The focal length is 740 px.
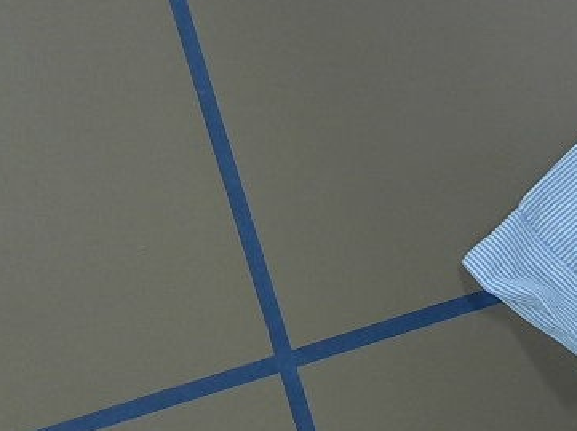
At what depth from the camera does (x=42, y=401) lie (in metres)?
0.428

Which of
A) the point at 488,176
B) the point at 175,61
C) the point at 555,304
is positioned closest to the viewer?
the point at 555,304

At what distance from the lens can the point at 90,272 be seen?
43.7 cm

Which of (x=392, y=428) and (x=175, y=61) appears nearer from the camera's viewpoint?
(x=392, y=428)

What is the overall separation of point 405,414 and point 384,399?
1.4 centimetres

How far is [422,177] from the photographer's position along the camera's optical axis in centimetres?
42.4

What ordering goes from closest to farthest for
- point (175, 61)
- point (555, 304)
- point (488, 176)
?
1. point (555, 304)
2. point (488, 176)
3. point (175, 61)

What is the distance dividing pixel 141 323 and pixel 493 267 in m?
0.200

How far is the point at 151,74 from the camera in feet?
1.481

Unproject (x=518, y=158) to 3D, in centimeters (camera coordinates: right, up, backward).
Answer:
(13.2, 3.3, -41.9)

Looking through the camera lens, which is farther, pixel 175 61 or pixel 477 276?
pixel 175 61

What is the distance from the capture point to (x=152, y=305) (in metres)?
0.430

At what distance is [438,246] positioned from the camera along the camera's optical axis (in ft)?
1.367

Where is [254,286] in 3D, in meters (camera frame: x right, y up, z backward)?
(-0.019, -0.041, -0.425)

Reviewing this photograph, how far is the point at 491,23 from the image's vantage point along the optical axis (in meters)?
0.433

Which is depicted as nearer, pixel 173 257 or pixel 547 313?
pixel 547 313

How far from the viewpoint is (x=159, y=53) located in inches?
17.84

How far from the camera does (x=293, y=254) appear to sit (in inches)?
16.74

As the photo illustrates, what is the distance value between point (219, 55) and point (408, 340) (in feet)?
0.659

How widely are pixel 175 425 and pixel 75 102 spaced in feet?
0.649

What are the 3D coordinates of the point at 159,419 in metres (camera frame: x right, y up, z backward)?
(-0.072, -0.114, -0.419)

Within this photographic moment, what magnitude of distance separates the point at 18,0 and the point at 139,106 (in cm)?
10.3

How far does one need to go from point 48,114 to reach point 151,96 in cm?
6.2
